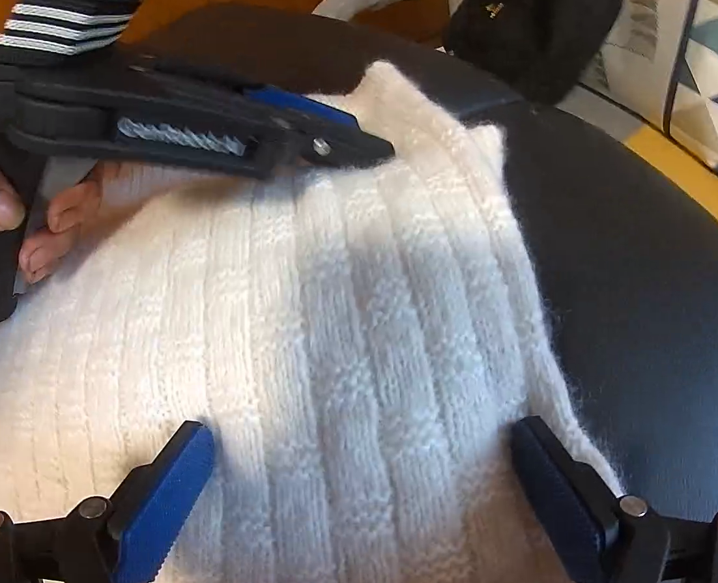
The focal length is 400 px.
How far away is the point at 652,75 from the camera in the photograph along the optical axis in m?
0.369

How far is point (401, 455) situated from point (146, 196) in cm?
19.5

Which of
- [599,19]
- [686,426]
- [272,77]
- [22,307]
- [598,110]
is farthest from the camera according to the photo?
[598,110]

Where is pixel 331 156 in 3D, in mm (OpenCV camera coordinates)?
(-12, -60, 170)

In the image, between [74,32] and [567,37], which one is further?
[567,37]

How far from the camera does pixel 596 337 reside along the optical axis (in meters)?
0.123

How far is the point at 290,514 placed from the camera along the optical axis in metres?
0.110

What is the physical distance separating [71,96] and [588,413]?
7.53 inches

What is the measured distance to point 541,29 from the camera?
39.9 centimetres

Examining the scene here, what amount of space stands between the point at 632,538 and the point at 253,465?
0.367ft

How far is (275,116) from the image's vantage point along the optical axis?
14.3 centimetres

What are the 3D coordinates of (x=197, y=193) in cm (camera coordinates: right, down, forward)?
(-8.5, -5.2, 19.4)

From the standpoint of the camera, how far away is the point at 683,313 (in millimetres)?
118

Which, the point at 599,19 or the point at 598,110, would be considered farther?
the point at 598,110

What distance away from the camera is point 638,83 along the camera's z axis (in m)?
0.398

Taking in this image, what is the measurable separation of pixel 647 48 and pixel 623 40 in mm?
42

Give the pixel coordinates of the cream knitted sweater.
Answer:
(317, 348)

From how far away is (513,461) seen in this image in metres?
0.106
